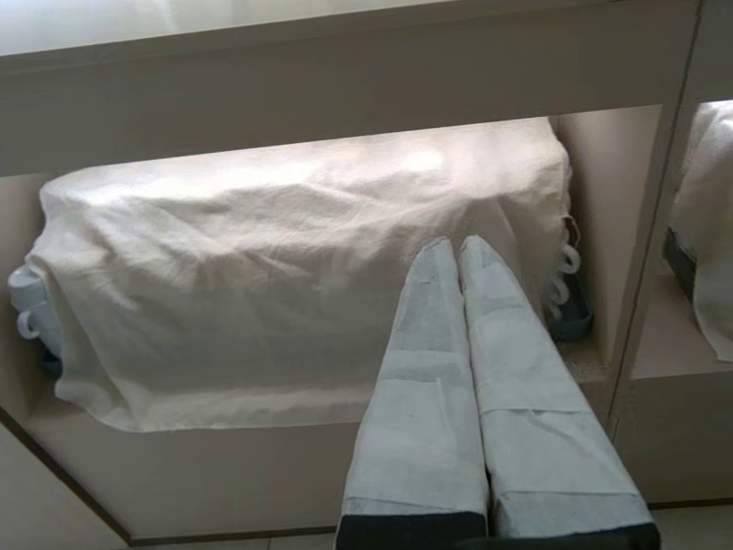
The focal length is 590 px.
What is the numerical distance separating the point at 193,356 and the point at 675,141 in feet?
2.12

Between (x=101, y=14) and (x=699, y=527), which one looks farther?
(x=699, y=527)

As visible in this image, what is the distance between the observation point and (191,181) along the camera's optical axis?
0.84 m

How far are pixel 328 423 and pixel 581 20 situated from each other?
578 mm

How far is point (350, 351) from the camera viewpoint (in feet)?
2.59

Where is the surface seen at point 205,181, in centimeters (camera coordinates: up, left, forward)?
(12.9, 22.1, 83.3)

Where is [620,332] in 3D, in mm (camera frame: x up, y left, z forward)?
(-70, -306, 681)

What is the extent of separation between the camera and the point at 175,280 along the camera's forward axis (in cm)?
79.3

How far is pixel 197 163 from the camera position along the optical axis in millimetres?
853

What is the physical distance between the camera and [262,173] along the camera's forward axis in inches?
32.30

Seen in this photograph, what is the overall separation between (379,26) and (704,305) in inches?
23.69

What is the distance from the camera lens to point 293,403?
0.79 m

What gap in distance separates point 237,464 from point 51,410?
0.27 meters

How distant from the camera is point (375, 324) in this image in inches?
30.26

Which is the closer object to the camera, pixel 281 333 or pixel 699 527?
pixel 281 333

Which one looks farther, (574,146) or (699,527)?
(699,527)

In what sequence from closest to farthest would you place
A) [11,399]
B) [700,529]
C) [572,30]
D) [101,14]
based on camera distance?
1. [572,30]
2. [101,14]
3. [11,399]
4. [700,529]

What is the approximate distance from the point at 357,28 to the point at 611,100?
0.717ft

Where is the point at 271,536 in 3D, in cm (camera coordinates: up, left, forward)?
(-47.8, 17.0, 106.8)

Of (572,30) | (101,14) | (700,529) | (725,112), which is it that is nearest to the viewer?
(572,30)

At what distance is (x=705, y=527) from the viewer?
0.95 metres

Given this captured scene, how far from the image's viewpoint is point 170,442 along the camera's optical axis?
84.5 centimetres

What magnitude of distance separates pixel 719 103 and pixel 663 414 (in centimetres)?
42.1
